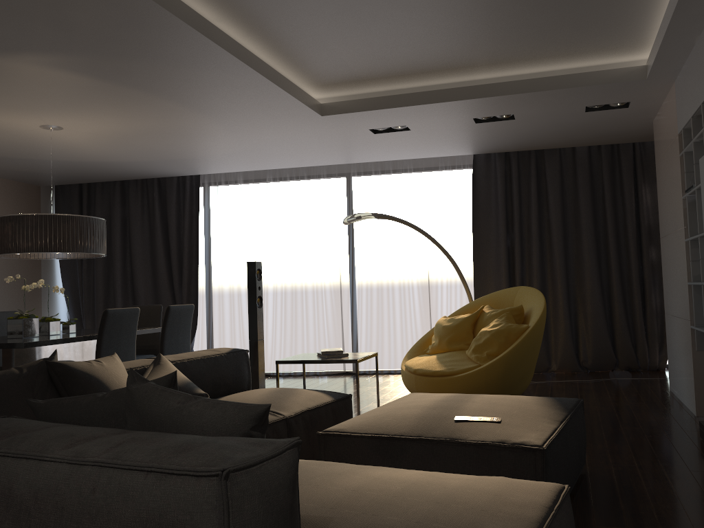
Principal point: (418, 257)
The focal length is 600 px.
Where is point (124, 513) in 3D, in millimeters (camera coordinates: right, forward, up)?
(-614, 1263, -535)

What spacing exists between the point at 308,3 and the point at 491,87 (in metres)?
1.76

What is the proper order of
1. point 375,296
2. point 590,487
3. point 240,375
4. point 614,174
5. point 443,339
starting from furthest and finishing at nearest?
point 375,296, point 614,174, point 443,339, point 240,375, point 590,487

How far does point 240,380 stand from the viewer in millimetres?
3950

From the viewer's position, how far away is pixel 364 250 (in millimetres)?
7449

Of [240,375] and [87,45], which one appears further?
[240,375]

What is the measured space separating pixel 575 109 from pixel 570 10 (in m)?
1.55

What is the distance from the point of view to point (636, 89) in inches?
186

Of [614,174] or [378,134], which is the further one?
[614,174]

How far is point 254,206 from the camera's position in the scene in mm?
7668

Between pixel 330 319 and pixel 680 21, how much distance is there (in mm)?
5187

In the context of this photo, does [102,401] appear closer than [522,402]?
Yes

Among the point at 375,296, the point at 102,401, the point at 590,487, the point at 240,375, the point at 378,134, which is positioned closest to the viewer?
the point at 102,401

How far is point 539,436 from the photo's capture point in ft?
8.20

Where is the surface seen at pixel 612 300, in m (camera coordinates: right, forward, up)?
(2.15, 6.71, -0.48)

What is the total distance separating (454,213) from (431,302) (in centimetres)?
111

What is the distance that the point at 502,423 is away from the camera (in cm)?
265

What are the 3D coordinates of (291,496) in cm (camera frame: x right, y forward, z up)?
(-28, 133, -52)

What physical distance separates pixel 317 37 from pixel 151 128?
84.0 inches

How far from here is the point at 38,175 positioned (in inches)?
275

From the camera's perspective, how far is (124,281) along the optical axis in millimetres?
7662

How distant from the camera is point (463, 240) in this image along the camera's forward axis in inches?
285

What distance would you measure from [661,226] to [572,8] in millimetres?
2574
